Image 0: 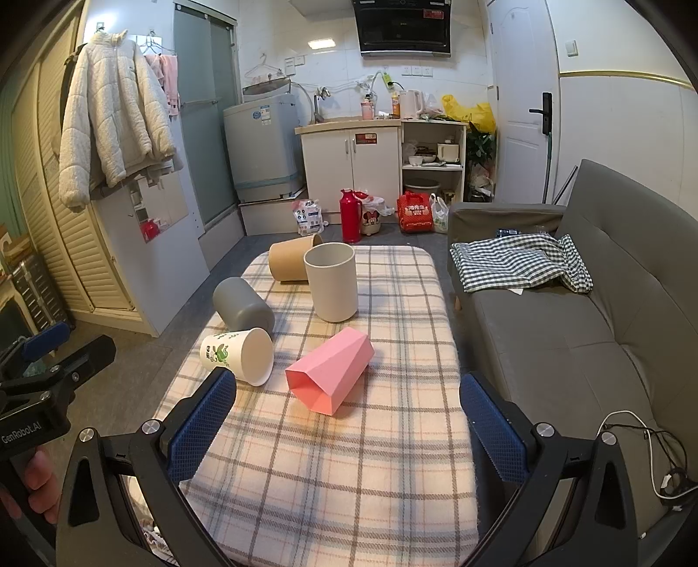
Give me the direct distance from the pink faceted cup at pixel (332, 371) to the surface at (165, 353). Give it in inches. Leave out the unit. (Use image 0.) 46.7
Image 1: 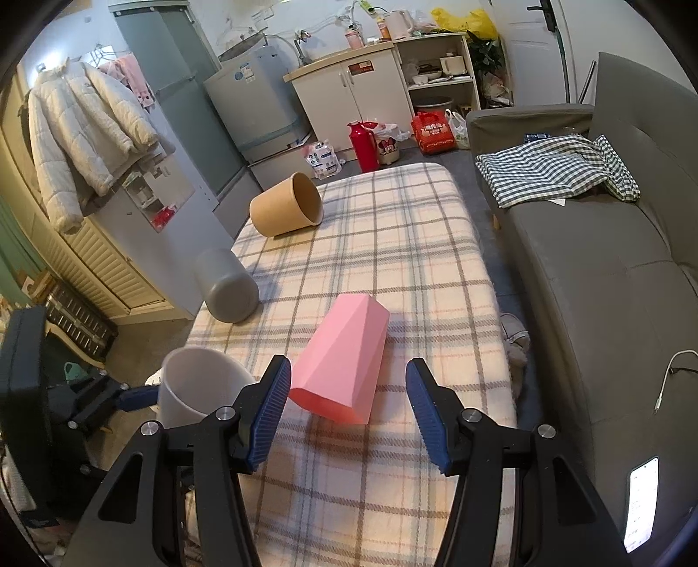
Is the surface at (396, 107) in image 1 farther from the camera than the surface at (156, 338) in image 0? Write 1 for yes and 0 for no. 1
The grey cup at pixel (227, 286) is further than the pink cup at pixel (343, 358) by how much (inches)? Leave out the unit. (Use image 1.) 4.2
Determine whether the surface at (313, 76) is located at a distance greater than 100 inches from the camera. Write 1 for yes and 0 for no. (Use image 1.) 0
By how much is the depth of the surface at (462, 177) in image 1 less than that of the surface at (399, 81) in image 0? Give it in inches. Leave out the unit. 15.0
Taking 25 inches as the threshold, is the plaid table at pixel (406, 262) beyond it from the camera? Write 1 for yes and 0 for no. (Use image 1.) 0
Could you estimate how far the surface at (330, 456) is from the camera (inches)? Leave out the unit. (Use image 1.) 7.5
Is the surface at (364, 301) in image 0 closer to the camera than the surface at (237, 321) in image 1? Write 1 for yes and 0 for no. 0
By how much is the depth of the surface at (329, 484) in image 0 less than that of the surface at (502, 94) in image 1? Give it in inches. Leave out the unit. 45.0
